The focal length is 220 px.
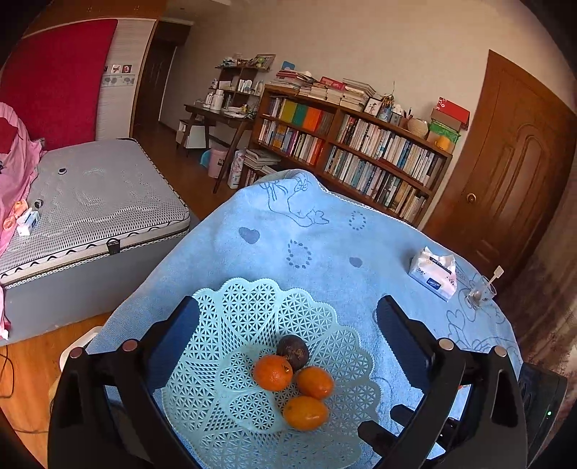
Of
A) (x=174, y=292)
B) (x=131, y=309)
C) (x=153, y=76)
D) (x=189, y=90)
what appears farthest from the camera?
(x=153, y=76)

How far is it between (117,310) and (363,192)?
151.4 cm

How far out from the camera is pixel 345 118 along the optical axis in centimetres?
139.0

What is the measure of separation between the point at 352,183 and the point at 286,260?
1.295 metres

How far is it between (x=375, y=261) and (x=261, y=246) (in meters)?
0.261

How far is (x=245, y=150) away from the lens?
2067 millimetres

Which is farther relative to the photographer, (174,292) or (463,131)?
(463,131)

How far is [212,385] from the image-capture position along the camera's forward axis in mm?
170

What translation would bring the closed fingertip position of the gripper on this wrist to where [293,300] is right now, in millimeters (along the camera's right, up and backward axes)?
(8, -41, -125)

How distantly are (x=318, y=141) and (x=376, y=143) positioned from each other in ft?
1.522

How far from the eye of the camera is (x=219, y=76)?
2.224 m

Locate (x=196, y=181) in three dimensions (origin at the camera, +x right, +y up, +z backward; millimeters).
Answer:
(-955, 589, -2181)

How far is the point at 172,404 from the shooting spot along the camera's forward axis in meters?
0.112

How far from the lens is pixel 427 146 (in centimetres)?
104.4

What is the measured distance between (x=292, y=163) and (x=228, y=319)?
1.776 m

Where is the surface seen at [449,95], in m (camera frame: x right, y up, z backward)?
(1.035, 0.898, -0.899)

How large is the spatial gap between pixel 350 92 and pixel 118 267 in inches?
66.46

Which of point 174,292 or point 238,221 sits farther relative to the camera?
point 238,221

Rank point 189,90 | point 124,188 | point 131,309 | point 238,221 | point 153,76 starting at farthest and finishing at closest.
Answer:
point 153,76
point 189,90
point 124,188
point 238,221
point 131,309

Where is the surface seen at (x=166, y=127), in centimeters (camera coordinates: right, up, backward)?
(-247.1, 223.2, -368.1)

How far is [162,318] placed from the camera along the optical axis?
187 millimetres

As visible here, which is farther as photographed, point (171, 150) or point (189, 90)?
point (189, 90)

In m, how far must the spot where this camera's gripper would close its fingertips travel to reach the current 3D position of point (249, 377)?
0.130

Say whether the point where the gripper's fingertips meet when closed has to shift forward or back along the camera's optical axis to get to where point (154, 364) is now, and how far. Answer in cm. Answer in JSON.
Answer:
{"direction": "back", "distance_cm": 6.9}

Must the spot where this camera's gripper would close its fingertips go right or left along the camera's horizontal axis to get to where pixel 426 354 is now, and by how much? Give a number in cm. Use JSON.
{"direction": "right", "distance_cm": 5.3}

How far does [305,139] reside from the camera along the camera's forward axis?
5.447 feet

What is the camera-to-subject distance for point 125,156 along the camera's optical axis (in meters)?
1.332
